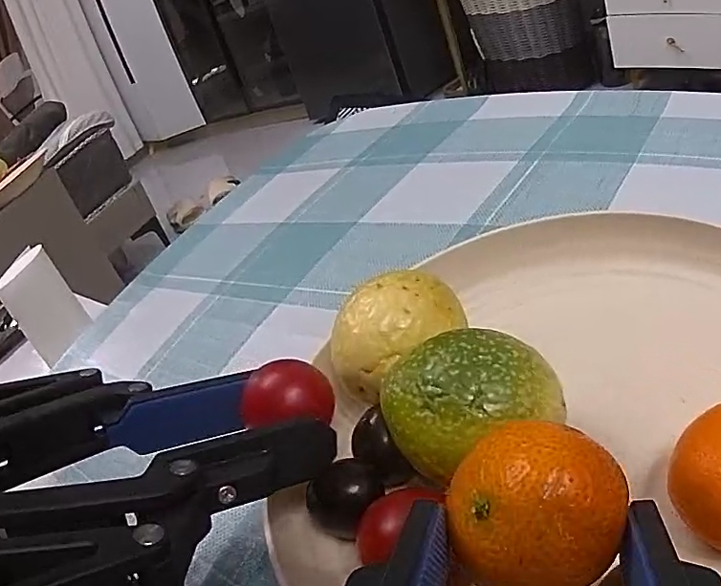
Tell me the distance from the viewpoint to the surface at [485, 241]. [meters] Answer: 0.241
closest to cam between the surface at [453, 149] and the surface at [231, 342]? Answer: surface at [231, 342]
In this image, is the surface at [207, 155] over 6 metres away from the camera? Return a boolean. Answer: False
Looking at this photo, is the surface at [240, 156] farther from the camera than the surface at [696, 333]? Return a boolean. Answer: True
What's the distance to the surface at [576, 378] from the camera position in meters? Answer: 0.191
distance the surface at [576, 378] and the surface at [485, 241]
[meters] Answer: 0.074
